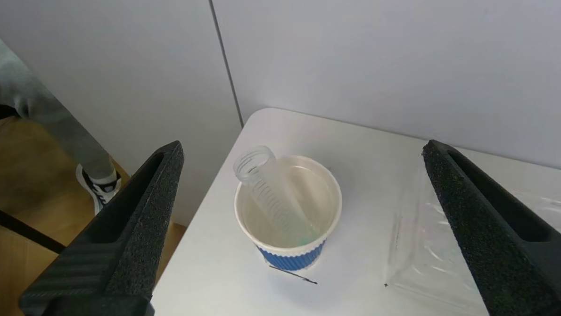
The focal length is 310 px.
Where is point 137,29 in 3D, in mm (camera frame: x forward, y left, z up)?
(388, 183, 166)

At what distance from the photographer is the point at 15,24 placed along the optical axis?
1.540ft

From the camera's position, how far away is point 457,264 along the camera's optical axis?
218 mm

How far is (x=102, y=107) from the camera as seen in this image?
1.989 ft

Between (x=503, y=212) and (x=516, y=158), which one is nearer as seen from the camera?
(x=503, y=212)

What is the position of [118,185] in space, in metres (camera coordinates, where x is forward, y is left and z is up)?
(1.108, 0.597, -0.100)

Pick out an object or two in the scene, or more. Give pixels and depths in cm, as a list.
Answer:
- empty tube (273, 197): 26.9 cm

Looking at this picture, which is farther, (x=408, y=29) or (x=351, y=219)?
(x=351, y=219)

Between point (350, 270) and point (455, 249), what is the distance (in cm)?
10.7

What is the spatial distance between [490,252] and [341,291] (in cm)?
23.4

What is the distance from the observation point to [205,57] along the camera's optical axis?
0.384m

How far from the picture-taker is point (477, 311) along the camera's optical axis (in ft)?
0.893

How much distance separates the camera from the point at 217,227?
33.8 cm

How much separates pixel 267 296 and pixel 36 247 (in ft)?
4.139

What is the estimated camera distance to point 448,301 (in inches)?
10.96

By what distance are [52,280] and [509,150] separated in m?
0.408

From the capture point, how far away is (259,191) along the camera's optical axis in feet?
0.857

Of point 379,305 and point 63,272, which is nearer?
point 63,272
